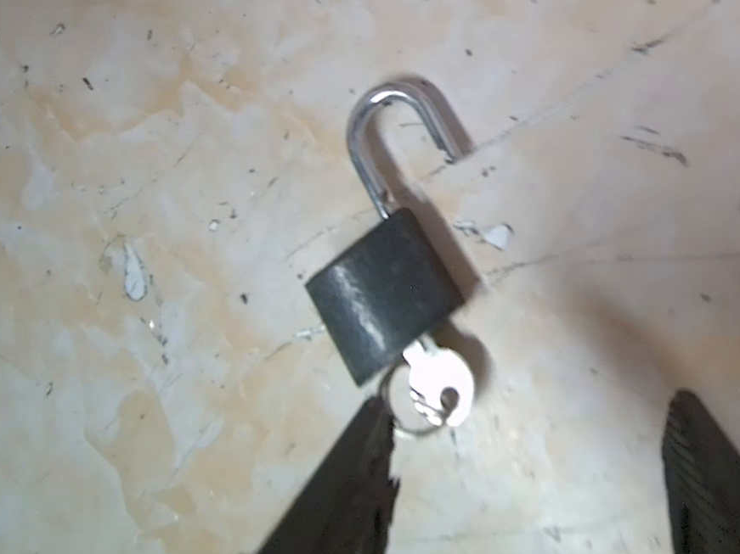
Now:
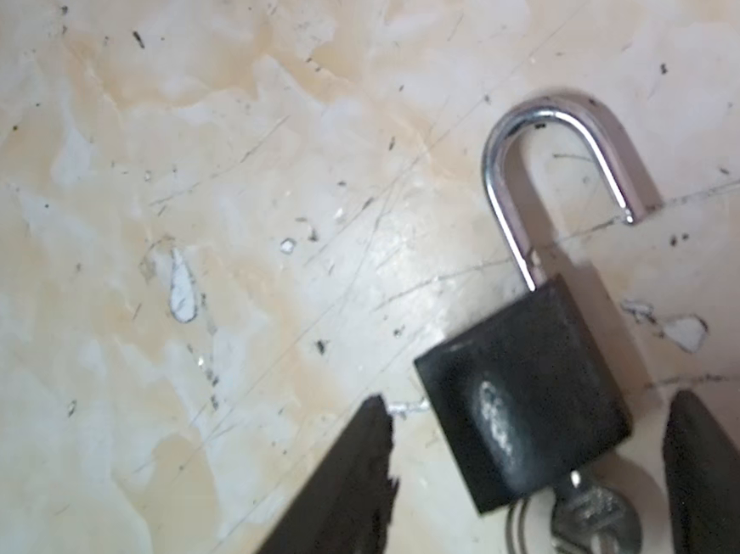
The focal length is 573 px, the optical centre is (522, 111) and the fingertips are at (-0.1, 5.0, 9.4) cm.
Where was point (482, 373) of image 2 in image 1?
[351, 281]
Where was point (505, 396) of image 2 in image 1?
[367, 295]
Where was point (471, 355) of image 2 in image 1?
[343, 270]
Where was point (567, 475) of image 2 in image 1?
[413, 343]
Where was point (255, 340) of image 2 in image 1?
[194, 303]
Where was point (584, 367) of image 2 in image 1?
[422, 267]
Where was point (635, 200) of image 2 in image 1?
[453, 146]
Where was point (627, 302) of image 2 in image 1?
[458, 222]
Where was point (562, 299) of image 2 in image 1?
[407, 223]
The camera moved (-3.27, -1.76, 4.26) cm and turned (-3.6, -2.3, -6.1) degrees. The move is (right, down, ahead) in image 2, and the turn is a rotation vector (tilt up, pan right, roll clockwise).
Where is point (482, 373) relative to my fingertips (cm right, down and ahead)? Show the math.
Match in image 1: (351, 281)
Lens distortion: small
Corrected for the turn = (351, 281) rotated by (3.6, 2.3, 6.1) degrees = (363, 224)
Parallax in y = 224 - 373 = -149 px
Pixels from centre = 224 - 111 = 113 px
Depth = (focal length × move down - pixels from centre × move ahead) / parallax = (573 × (-1.76) - 113 × 4.26) / (-149) = (-1008.48 - 481.38) / (-149) = -1489.86 / (-149) = 10.0 cm
Right of the camera ≈ -0.7 cm
Down from the camera ≈ 4.3 cm
From the fingertips = (right, down, depth) - fingertips = (-0.7, 4.3, 10.0) - (-0.1, 5.0, 9.4) = (-0.6, -0.7, 0.6) cm
Would closing now pinch that exact spot? maybe
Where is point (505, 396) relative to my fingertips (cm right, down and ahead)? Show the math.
Match in image 1: (367, 295)
Lens distortion: small
Corrected for the turn = (367, 295) rotated by (3.6, 2.3, 6.1) degrees = (378, 239)
Parallax in y = 239 - 396 = -157 px
Pixels from centre = 239 - 111 = 128 px
Depth = (focal length × move down - pixels from centre × move ahead) / parallax = (573 × (-1.76) - 128 × 4.26) / (-157) = (-1008.48 - 545.28) / (-157) = -1553.76 / (-157) = 9.9 cm
Right of the camera ≈ -0.3 cm
Down from the camera ≈ 4.7 cm
From the fingertips = (right, down, depth) - fingertips = (-0.3, 4.7, 9.9) - (-0.1, 5.0, 9.4) = (-0.2, -0.3, 0.5) cm
Would closing now pinch that exact spot? maybe
